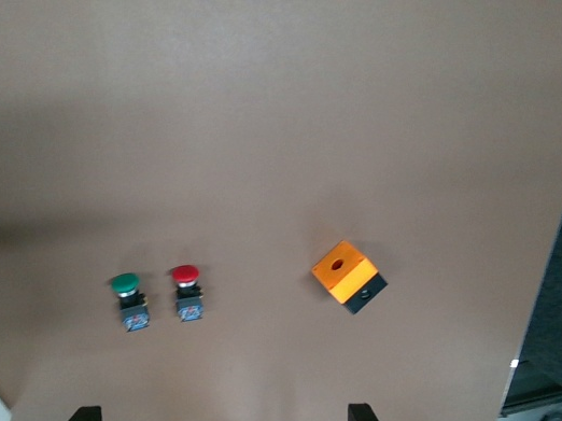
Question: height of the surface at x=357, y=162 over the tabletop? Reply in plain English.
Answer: The surface at x=357, y=162 is 0.0 cm above the tabletop.

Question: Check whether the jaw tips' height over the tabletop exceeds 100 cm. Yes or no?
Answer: no

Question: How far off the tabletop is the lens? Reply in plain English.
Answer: The camera is 56.2 cm above the tabletop.

